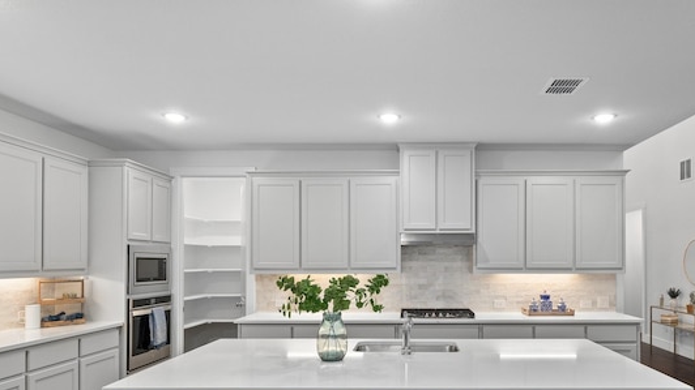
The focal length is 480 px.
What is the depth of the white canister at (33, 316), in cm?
393.4
